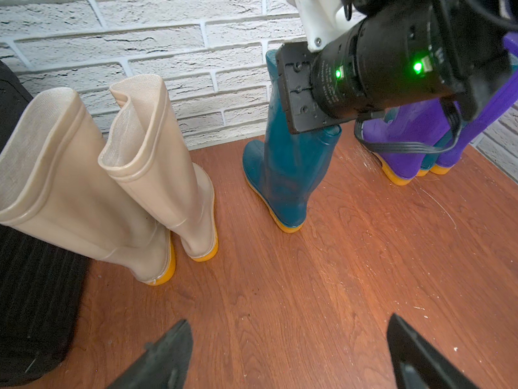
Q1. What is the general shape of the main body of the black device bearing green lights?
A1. Roughly cylindrical

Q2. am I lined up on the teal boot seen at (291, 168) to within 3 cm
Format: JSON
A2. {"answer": true}

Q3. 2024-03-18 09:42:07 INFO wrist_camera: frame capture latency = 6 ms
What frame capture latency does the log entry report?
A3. The log entry reports a frame capture latency of 6 ms.

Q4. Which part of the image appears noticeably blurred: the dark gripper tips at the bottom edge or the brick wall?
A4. The dark gripper tips

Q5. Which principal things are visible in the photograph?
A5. Boots, robotic equipment, brick-patterned wall, wood-look floor, black object

